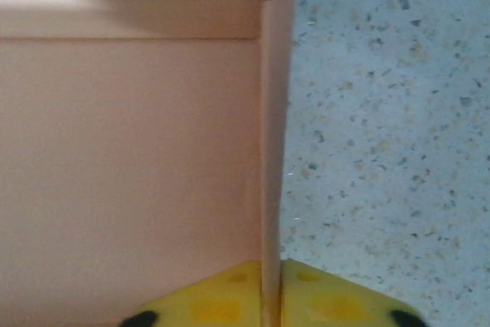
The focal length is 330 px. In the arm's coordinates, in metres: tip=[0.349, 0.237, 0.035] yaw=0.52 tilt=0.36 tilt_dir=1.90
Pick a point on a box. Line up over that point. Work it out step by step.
Box: pixel (144, 65)
Going straight down, the gripper lands at: (266, 247)
Error right in the picture ≈ -0.039 m
Error up in the picture ≈ 0.063 m
Picture right, in the arm's axes = (cos(yaw), sin(yaw)) = (cos(0.52), sin(0.52)) = (0.868, 0.497)
Picture up, in the arm's axes = (-sin(yaw), cos(yaw)) = (-0.497, 0.868)
Move = error right × picture right + error up × picture up = -0.039 × (0.868, 0.497) + 0.063 × (-0.497, 0.868) = (-0.065, 0.035) m
Target = tip + move = (0.349, 0.237) + (-0.065, 0.035) = (0.284, 0.272) m
Distance to move = √((-0.065)² + 0.035²) = 0.074 m
Lined up already (within 0.02 m)? 0.074 ≥ 0.02, so no
